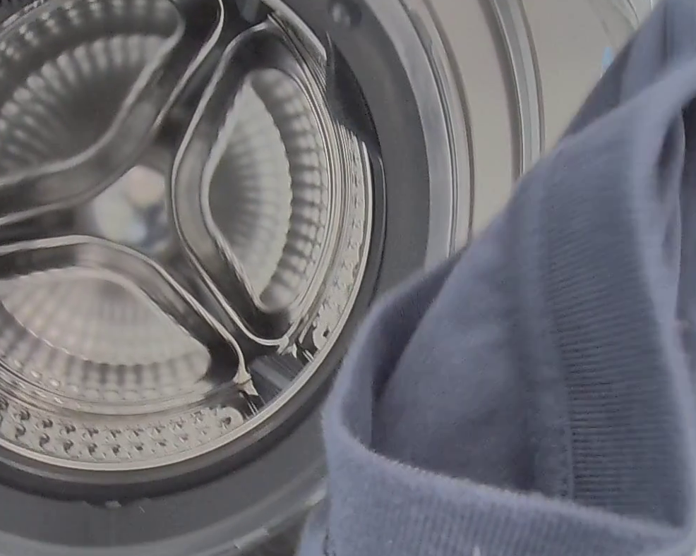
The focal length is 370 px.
From the camera, how far is the surface at (230, 106)? [mm]
Answer:
398
Check whether the surface at (375, 115) lies at a greater depth than the surface at (217, 62).
Answer:
No
Depth-wise, which is further back, the surface at (208, 347) or the surface at (71, 279)?
Answer:
surface at (208, 347)
I'm trying to figure out if the surface at (514, 122) or the surface at (173, 276) is closer to the camera. Which?
Answer:
surface at (514, 122)
Straight-line distance, the surface at (208, 347) to the surface at (514, 122)? [mm]
Answer:
416
